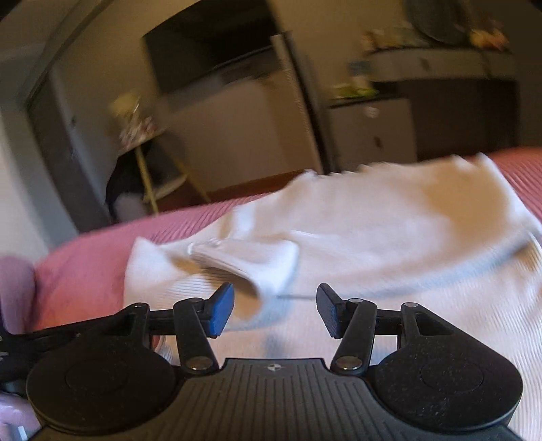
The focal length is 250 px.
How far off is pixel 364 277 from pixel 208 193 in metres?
1.98

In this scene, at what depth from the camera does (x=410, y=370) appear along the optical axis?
0.161 feet

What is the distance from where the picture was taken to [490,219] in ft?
0.62

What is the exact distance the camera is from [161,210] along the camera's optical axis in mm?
1797

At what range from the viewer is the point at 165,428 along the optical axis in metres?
0.04

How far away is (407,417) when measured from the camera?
0.04 metres

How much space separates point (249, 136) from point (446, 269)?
1.72 m

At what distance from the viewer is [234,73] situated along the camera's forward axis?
4.786 ft

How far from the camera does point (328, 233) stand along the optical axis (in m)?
0.29

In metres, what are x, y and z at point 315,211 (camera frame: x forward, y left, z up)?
(0.341, -0.054, 0.026)

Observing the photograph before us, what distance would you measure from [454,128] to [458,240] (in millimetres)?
1668

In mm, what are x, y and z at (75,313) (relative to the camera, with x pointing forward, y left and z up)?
(306, 337, -140)

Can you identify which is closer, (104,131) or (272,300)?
(272,300)

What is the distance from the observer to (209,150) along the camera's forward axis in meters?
1.83

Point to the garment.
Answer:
[390,237]

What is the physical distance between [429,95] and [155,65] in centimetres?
190.0

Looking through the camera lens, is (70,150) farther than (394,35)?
Yes
